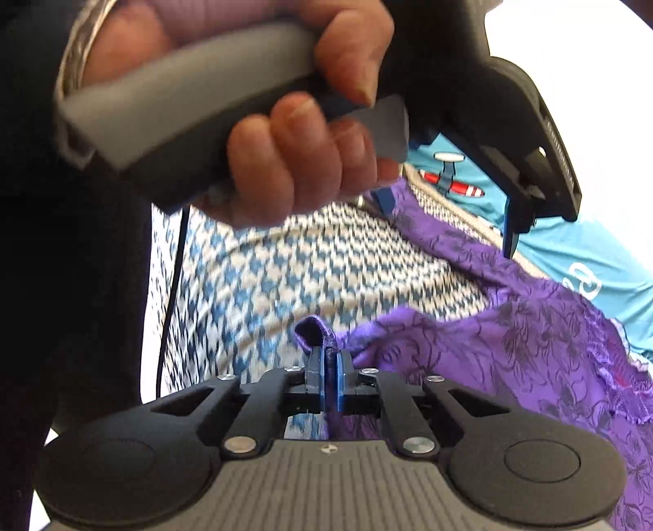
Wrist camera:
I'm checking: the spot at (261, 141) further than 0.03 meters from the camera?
yep
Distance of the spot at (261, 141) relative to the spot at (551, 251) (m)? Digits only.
0.595
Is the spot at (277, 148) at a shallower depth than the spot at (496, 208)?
yep
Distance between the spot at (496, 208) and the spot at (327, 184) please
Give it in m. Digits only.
0.577
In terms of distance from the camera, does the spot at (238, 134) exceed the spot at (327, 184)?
nope
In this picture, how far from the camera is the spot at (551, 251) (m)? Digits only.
0.464
